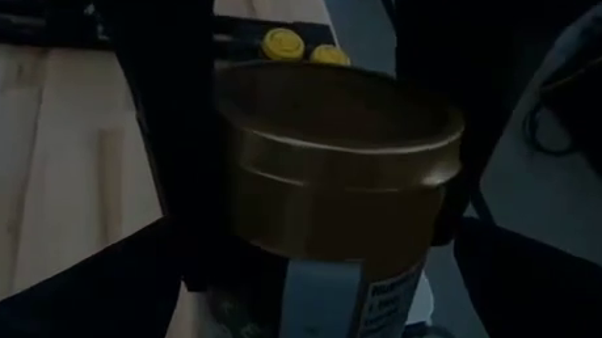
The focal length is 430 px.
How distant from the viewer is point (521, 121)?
7.439 feet

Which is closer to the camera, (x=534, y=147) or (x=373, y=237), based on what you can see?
(x=373, y=237)

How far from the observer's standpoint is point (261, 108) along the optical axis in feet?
0.282

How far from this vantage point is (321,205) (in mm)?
78

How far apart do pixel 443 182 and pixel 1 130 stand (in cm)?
51.9

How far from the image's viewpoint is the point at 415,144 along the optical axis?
0.261 ft

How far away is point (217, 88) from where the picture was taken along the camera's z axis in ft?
0.295

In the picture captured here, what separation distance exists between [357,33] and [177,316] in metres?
2.172

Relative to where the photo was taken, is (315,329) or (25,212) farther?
(25,212)

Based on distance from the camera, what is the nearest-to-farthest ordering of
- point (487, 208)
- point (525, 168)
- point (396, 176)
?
point (396, 176) < point (487, 208) < point (525, 168)

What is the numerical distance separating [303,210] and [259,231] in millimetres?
11

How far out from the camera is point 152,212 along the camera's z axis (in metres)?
0.460

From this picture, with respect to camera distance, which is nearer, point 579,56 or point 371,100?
point 371,100

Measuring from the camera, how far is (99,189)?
0.456 meters

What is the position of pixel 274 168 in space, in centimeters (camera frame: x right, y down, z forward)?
(-0.5, 0.0, 7.8)

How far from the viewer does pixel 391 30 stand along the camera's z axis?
8.060ft

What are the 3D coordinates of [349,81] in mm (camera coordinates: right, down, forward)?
(12, -22, 107)

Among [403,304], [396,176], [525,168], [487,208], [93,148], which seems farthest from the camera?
[525,168]

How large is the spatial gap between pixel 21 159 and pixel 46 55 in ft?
0.525

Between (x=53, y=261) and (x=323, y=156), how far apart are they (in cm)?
41.9

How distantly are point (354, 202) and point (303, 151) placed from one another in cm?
1.3

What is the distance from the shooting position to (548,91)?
2329 millimetres

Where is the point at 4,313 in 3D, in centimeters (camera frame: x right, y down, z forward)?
(-4.2, 2.1, 5.9)
